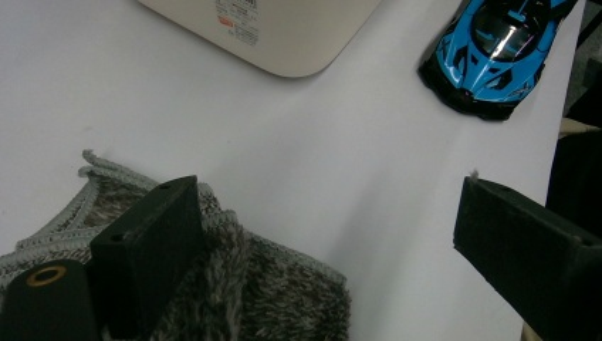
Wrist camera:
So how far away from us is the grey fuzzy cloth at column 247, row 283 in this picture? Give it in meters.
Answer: The depth is 0.124 meters.
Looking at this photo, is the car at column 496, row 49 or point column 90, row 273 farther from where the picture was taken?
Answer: The car at column 496, row 49 is further away.
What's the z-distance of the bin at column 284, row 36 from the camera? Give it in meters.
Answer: 0.164 meters, roughly.
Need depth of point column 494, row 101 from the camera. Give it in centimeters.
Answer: Depth: 19.3 centimeters.
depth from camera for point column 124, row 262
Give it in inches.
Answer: It's about 2.4 inches away.
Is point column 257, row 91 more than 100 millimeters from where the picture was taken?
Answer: yep
